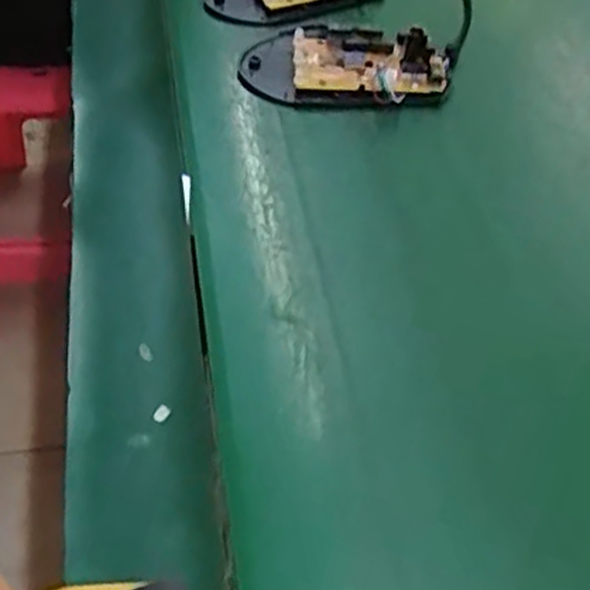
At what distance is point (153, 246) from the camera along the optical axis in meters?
0.350

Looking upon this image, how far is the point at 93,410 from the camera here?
293 millimetres

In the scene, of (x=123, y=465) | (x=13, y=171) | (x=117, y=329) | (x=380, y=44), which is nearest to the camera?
(x=123, y=465)

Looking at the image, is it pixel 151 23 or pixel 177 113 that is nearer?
pixel 177 113

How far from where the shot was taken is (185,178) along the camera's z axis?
1.244 ft

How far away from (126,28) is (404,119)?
17.5cm

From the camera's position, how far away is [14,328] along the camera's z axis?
131.4cm

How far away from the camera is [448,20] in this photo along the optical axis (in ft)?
1.644

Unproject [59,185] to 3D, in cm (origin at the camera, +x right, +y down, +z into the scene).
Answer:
(-42.6, -19.8, 143.0)

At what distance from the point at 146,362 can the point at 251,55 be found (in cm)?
21.2

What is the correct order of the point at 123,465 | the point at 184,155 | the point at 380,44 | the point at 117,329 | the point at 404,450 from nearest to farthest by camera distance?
the point at 123,465 → the point at 117,329 → the point at 184,155 → the point at 380,44 → the point at 404,450

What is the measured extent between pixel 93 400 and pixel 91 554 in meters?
0.057

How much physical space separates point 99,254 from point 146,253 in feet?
0.066

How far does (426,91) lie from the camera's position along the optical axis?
421 mm

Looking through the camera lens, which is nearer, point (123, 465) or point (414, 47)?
point (123, 465)

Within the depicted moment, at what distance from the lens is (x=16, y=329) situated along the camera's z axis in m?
1.315

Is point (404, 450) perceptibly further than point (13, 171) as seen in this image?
No

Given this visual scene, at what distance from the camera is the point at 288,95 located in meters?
0.418

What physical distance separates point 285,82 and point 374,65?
0.048m

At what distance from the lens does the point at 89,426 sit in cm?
28.9

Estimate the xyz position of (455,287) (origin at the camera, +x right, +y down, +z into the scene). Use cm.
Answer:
(10.0, -0.6, 51.9)

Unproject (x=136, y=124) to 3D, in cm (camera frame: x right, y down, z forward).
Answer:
(-8.1, -8.7, 40.2)

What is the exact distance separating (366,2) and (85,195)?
21.5 cm
